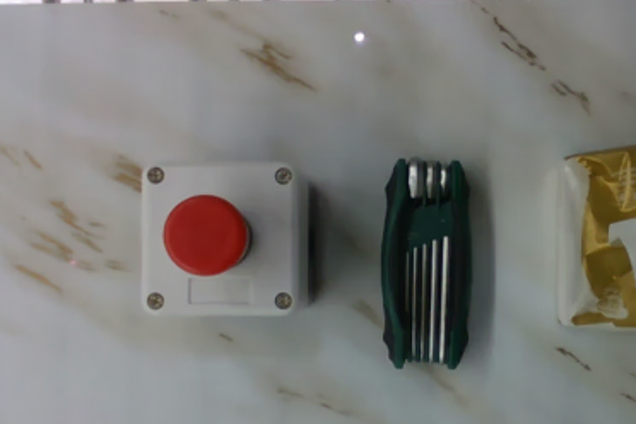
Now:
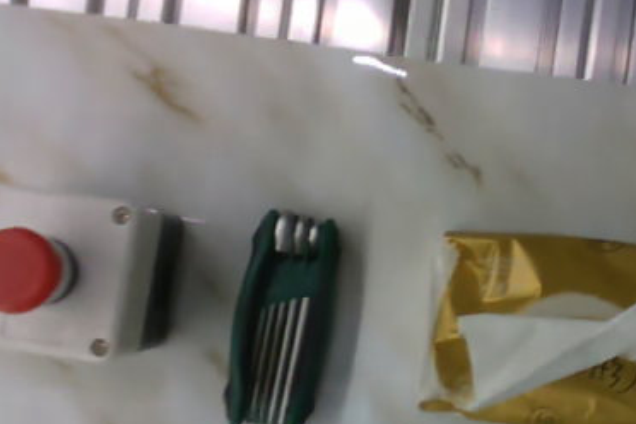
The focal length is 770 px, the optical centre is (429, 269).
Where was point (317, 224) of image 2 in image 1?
[444, 167]
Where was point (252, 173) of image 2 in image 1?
[372, 130]
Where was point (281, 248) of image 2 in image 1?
[415, 194]
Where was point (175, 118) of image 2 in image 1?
[292, 89]
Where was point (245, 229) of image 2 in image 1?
[376, 182]
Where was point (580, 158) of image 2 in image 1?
out of view
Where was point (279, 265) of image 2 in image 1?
[414, 211]
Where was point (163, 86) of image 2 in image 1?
[275, 60]
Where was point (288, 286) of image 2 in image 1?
[426, 229]
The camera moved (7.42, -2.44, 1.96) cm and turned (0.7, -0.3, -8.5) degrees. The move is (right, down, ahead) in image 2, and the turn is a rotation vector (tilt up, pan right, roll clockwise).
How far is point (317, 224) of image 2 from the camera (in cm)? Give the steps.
Same point in image 1: (444, 167)
Lens distortion: small
Without the rotation = (444, 167) rotated by (-0.7, 0.3, 8.5) degrees = (462, 180)
Shift in x = 462 - 317 = 145 px
Pixels from centre = 462 - 429 = 33 px
Depth = (focal length * move right - pixels from centre * move ahead) / shift = (770 * 7.42 - 33 * 1.96) / 145 = (5713.4 - 64.68) / 145 = 5648.72 / 145 = 39.0 cm
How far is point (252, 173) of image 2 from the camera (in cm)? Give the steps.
Same point in image 1: (372, 130)
Lens distortion: small
Without the rotation = (372, 130) rotated by (-0.7, 0.3, 8.5) degrees = (397, 133)
Shift in x = 397 - 252 = 145 px
Pixels from centre = 397 - 429 = -32 px
Depth = (focal length * move right - pixels from centre * move ahead) / shift = (770 * 7.42 - (-32) * 1.96) / 145 = (5713.4 - (-62.72)) / 145 = 5776.12 / 145 = 39.8 cm
